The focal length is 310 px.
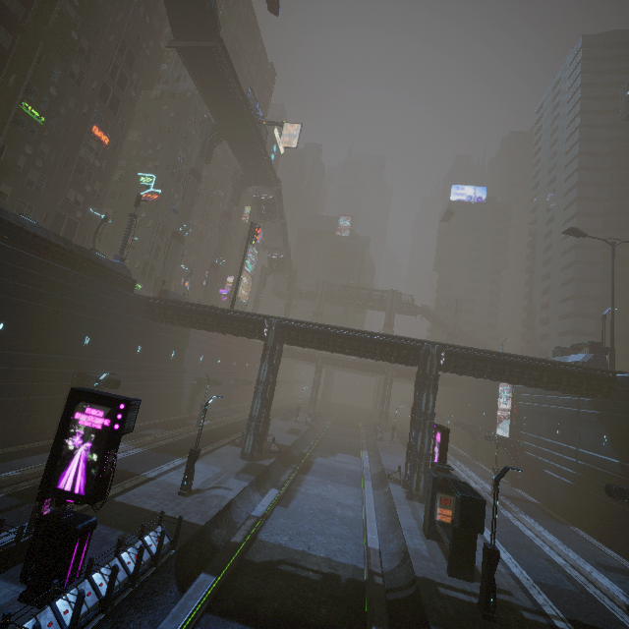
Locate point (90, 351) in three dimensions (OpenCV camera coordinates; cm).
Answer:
(-1770, 292, 2489)

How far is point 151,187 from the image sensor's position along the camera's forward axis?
95.5 feet

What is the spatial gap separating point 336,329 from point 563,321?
48.2m

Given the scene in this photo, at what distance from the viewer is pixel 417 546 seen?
16.9 m

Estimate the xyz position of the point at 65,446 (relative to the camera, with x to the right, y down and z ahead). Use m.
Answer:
(-8.04, 4.27, 10.15)

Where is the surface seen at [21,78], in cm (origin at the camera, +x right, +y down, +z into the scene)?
(-2403, -1936, 2577)

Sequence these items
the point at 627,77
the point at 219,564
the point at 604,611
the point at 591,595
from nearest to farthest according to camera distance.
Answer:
the point at 219,564, the point at 604,611, the point at 591,595, the point at 627,77

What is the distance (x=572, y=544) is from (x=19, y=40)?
56.9 m

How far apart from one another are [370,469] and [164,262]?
109 ft

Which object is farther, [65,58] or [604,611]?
[65,58]

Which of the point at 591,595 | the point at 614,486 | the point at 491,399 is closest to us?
the point at 591,595

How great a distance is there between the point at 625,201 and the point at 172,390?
7911 centimetres

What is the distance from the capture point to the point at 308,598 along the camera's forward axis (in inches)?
515

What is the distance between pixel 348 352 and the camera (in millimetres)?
26938

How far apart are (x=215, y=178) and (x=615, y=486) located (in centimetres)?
6833

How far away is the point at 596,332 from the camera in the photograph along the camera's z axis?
51.0 metres

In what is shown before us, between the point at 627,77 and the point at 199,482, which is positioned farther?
the point at 627,77

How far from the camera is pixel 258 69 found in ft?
229

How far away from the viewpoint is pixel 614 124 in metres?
57.8

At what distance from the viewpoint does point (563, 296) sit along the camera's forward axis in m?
55.0

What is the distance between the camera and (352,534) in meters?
19.2

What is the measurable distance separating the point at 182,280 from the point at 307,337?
35363mm
